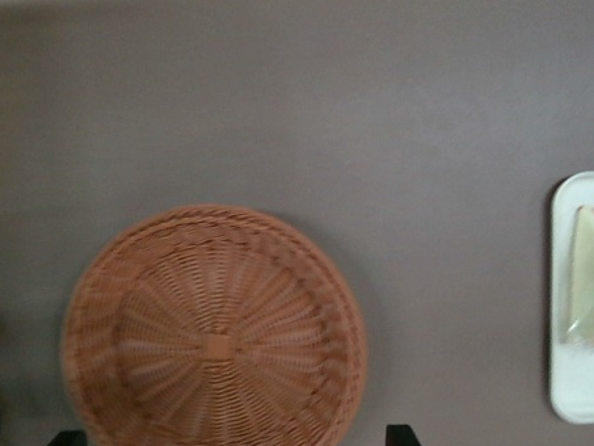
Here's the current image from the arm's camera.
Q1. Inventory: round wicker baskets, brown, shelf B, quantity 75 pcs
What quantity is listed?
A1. 75 pcs

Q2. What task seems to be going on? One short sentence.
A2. A robot or hand-held gripper seems to be moving items between a white tray and a round basket.

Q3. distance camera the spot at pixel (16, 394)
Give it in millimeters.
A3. 546 mm.

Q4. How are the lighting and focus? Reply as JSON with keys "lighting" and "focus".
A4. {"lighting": "dim", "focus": "slightly blurry"}

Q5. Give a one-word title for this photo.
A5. Basket

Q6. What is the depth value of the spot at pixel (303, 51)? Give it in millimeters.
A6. Somewhere near 526 mm.

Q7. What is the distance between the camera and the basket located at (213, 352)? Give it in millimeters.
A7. The camera is 524 mm from the basket located at (213, 352).

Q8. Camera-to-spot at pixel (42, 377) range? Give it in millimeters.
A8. 544 mm, roughly.

